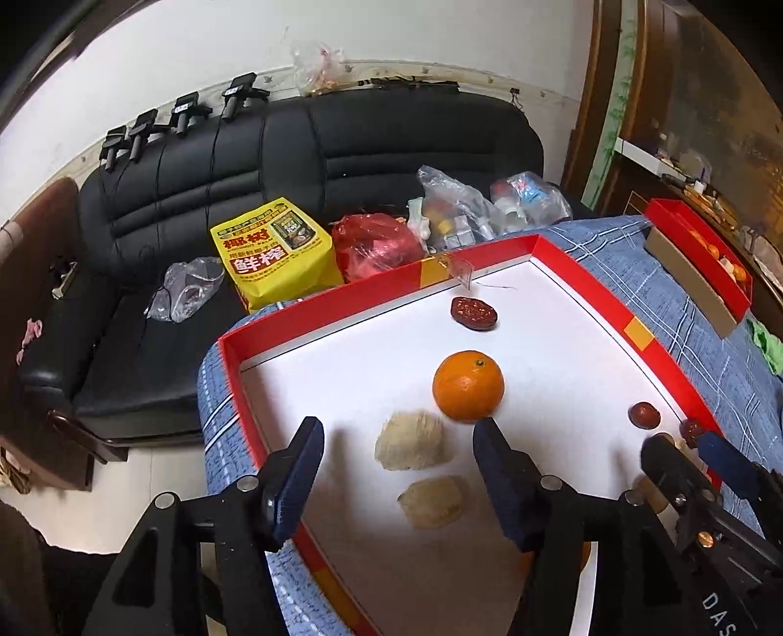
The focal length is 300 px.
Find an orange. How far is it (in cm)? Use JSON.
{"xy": [468, 386], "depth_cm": 12.8}
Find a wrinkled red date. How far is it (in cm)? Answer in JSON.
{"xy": [473, 313], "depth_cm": 18.1}
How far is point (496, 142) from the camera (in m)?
0.89
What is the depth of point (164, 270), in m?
0.77
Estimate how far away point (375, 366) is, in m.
0.17
